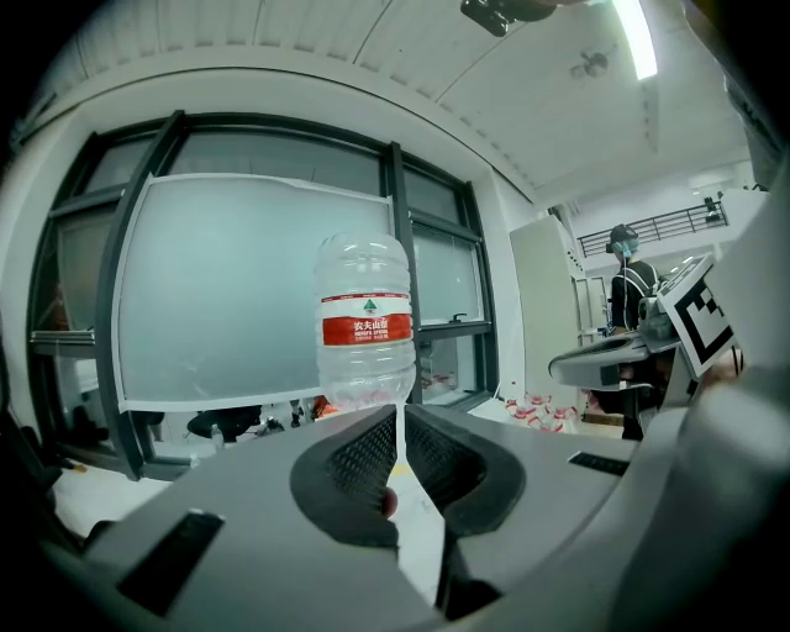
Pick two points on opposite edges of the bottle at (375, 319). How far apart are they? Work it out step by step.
True size ~ 20.5 cm
Opposite edges: (316, 325), (410, 317)
Size in pixels = sqrt((410 - 316)**2 + (325 - 317)**2) = 94 px
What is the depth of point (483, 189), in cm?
157.7
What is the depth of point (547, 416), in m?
0.810
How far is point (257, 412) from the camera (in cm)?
110.4
